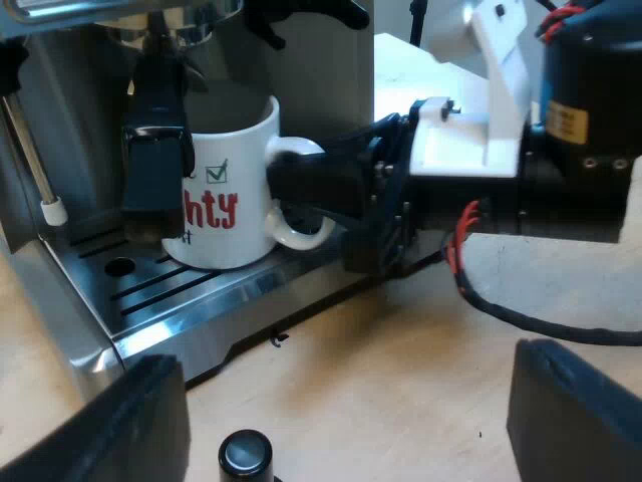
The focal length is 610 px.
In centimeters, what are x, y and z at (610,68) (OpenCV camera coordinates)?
(11.2, -7.5, 24.4)

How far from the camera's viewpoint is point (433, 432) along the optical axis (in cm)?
37.2

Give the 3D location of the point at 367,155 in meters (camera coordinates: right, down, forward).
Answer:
(0.020, -0.053, 0.318)

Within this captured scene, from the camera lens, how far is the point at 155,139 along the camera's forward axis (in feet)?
0.78

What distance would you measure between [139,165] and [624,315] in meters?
0.39

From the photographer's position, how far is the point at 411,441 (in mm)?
366

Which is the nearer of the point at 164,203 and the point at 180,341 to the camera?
the point at 164,203

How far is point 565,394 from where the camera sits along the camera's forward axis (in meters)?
0.10

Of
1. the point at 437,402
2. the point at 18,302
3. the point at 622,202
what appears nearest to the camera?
the point at 622,202

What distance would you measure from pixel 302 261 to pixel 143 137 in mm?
180

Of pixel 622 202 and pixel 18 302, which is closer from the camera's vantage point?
pixel 622 202

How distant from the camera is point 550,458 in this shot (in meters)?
0.10

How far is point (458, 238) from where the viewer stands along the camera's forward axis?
1.026 feet

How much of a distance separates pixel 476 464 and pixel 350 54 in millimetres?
320

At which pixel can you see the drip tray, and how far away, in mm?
(150, 286), 371 mm

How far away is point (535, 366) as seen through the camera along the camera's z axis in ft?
0.35

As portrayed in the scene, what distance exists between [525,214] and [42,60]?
274 mm

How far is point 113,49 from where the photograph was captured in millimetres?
363
